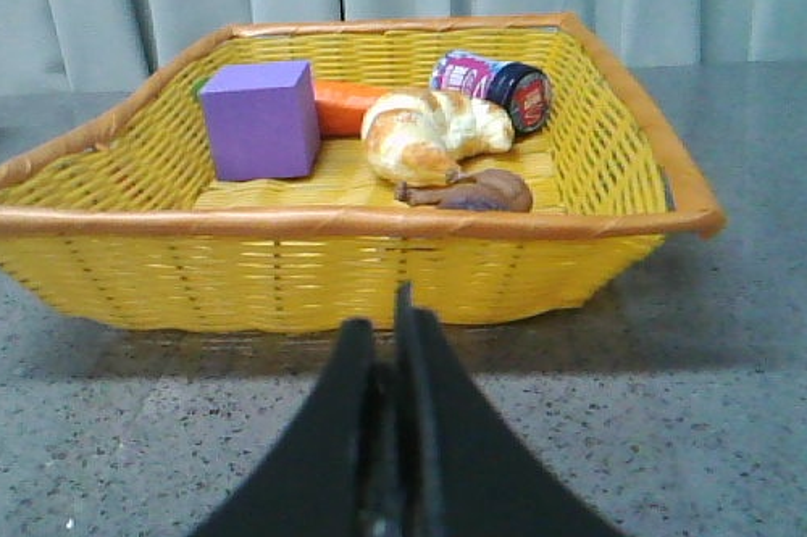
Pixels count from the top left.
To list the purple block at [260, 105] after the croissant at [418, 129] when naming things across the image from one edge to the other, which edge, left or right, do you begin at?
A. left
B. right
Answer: B
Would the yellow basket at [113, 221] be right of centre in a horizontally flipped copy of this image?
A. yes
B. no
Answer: A
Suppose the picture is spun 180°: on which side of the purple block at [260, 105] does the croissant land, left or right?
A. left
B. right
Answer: A
